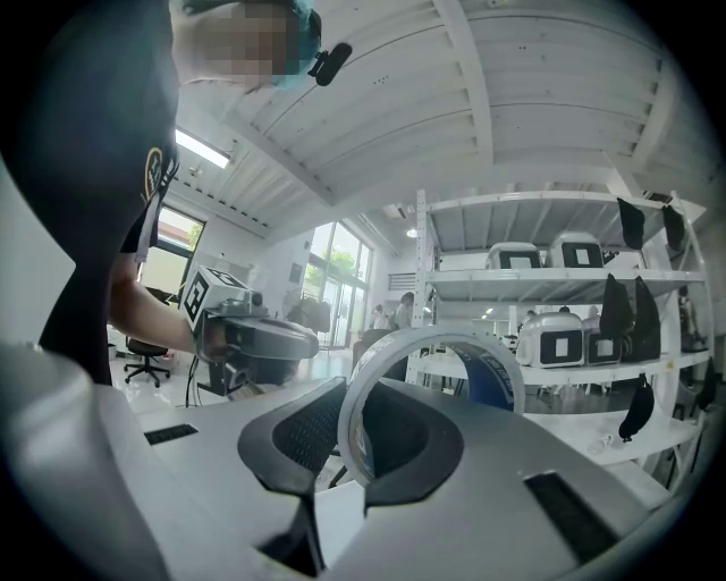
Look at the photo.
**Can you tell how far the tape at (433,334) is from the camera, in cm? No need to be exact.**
Around 9 centimeters.

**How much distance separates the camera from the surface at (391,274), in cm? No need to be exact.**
Around 622 centimeters.

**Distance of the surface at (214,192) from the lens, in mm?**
Around 1961 millimeters.

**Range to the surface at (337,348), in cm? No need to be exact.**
Around 529 centimeters.

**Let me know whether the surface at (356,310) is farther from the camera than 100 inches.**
Yep.

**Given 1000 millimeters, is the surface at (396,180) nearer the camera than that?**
Nope.

